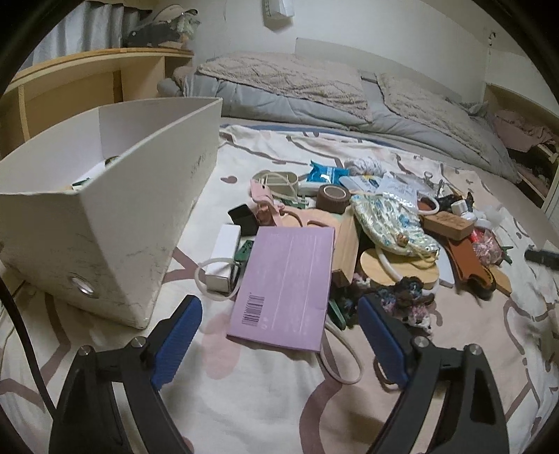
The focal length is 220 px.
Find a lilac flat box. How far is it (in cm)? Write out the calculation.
Position in the image: (286, 283)
Edge pixels: (243, 277), (329, 291)
Span in the image = sqrt((329 - 243)^2 + (291 - 277)^2) = 87 px
True span ≈ 6.3 cm
Distance = focal length * true span / span in the image = 220 * 6.3 / 87 = 15.9 cm
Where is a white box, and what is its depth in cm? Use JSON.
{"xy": [115, 223], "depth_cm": 8.3}
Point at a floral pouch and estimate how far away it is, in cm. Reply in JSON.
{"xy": [391, 223], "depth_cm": 20.3}
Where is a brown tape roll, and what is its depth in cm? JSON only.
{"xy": [333, 199], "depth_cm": 24.8}
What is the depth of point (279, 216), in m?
0.215
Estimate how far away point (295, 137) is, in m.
0.436
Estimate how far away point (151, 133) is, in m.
0.297
